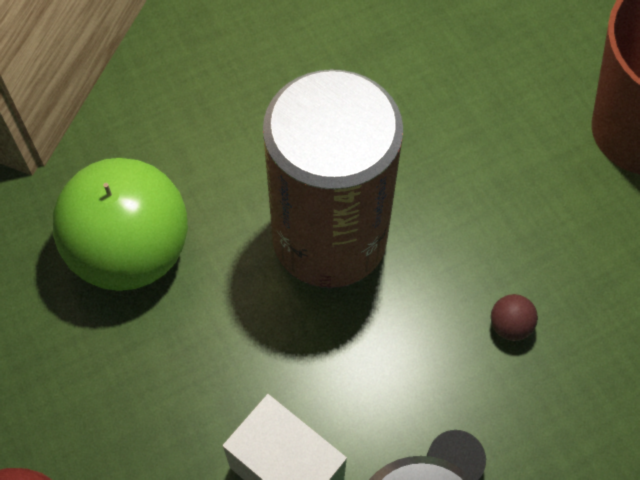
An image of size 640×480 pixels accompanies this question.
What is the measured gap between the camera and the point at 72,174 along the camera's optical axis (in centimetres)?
59.2

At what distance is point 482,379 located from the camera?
0.537 metres

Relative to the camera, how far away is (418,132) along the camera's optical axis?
1.989ft

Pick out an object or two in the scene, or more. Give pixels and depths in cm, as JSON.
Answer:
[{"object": "can", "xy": [331, 175], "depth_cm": 45.2}, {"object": "block", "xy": [281, 448], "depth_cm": 47.4}]

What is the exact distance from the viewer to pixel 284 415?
1.579 feet

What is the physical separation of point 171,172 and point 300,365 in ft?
0.472

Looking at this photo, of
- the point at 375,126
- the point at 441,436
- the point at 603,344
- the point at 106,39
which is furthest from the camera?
the point at 106,39

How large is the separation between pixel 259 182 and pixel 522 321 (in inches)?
6.88

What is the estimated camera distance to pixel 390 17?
0.645 m

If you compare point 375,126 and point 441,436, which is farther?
point 441,436

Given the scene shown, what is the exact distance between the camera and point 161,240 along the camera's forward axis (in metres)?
0.517

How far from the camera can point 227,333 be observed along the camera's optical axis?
0.548m

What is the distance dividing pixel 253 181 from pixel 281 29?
0.114m

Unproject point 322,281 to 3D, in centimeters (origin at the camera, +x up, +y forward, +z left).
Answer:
(-2.3, 54.8, -0.1)

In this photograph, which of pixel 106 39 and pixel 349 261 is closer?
pixel 349 261

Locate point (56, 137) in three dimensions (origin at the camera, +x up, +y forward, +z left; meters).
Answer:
(0.061, 0.596, 0.158)

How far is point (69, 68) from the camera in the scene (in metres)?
0.581

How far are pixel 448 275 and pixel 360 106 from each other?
5.41 inches
